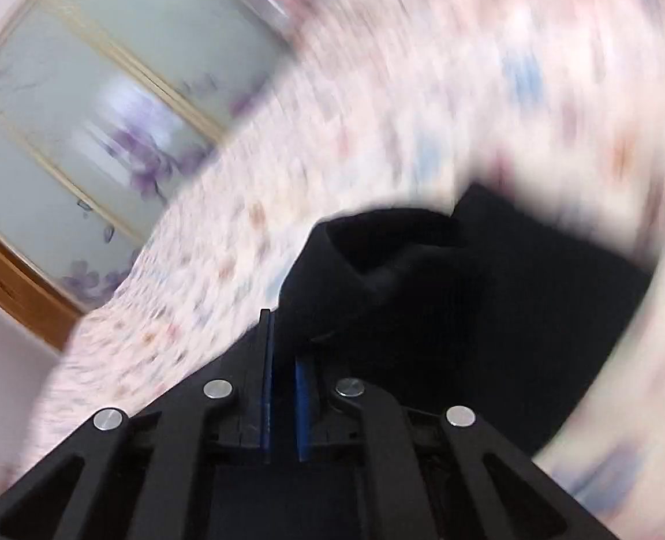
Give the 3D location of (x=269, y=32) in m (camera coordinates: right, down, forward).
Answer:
(-0.338, -1.416, 1.763)

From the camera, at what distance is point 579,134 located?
15.6 cm

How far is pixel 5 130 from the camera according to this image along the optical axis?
141.9cm

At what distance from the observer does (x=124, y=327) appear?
2.591ft

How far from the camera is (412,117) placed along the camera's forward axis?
31.9 centimetres

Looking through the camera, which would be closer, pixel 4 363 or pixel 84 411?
pixel 84 411

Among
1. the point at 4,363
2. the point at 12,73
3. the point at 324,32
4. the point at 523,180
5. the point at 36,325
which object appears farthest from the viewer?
the point at 36,325

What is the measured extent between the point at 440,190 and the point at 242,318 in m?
0.226

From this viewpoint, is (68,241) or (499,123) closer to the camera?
(499,123)

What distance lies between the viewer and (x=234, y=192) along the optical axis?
2.268 ft

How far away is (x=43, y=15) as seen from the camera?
1201 millimetres

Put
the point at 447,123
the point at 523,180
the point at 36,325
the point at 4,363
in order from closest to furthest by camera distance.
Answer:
the point at 523,180 → the point at 447,123 → the point at 4,363 → the point at 36,325

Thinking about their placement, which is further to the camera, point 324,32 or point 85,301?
point 85,301

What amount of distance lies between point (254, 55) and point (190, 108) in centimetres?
50.3

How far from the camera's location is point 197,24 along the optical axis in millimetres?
1610

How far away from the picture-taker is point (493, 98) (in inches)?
9.12

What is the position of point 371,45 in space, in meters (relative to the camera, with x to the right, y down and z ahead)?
(0.082, -0.393, 0.543)

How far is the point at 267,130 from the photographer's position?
0.783 metres

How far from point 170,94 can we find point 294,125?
62.81 inches

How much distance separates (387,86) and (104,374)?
2.455 feet

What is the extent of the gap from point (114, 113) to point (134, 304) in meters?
1.511

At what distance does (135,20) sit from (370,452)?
2.342 metres

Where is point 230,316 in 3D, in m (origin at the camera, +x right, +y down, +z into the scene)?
(-0.109, 0.052, 0.373)
